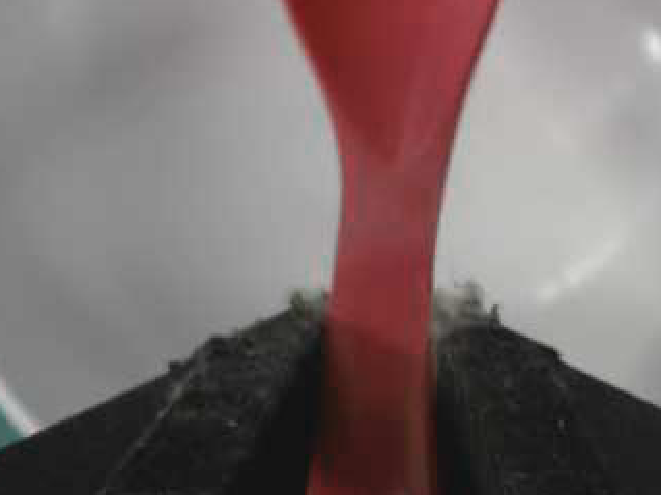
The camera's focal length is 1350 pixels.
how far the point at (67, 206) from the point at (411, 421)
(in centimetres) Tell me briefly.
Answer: Between the point at (67, 206) and the point at (411, 421), the distance is 10.9 centimetres.
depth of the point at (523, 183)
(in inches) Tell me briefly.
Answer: The point at (523, 183) appears at a camera distance of 9.9 inches.
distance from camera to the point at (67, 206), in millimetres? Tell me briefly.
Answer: The camera sees the point at (67, 206) at a depth of 240 millimetres.
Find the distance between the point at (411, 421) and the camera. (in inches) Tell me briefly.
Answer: The point at (411, 421) has a depth from the camera of 5.9 inches.
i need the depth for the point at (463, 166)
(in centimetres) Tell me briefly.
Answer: Seen from the camera, the point at (463, 166) lies at a depth of 25.4 centimetres.
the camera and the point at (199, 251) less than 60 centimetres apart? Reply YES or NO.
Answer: YES
